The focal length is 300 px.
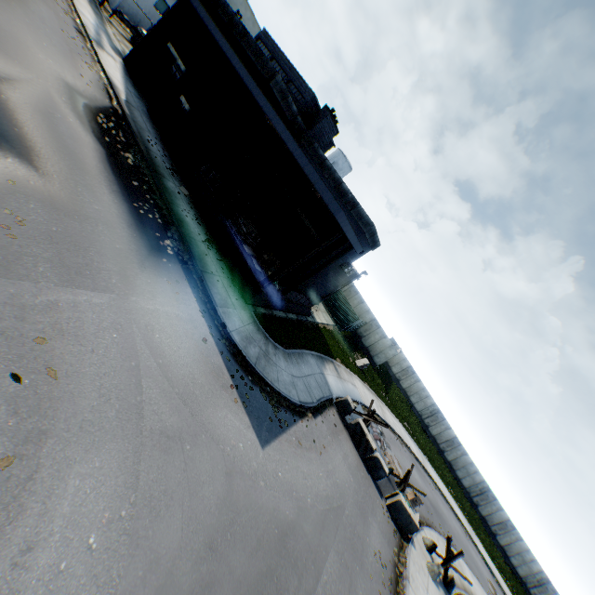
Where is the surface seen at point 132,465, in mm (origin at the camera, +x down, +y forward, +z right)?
(3186, 5648, -3133)

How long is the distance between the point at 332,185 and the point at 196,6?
1137 cm

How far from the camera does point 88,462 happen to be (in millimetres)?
5059

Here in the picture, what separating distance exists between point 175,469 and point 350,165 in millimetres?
48106

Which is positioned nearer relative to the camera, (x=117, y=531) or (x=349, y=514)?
(x=117, y=531)

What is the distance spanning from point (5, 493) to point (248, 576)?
504 centimetres

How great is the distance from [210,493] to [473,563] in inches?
1146

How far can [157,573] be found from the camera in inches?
197

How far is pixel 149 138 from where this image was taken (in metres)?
15.4

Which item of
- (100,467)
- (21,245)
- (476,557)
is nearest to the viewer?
(100,467)

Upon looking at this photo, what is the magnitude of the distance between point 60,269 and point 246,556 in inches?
303

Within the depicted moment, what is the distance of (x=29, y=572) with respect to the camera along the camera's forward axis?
150 inches

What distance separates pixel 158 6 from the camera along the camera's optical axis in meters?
25.2

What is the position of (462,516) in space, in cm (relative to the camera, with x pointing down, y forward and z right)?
(2234, 3036, 1684)

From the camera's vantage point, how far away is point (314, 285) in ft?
66.9

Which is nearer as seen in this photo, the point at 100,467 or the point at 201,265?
the point at 100,467

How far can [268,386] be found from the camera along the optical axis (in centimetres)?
1162

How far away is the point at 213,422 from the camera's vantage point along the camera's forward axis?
26.6 feet

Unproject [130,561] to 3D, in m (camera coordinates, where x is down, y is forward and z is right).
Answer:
(4.24, 4.77, -2.68)

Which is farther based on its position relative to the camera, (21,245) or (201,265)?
(201,265)

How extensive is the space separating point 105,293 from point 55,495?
445cm

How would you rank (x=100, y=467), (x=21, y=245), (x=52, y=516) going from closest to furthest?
(x=52, y=516)
(x=100, y=467)
(x=21, y=245)

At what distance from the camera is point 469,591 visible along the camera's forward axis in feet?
59.6
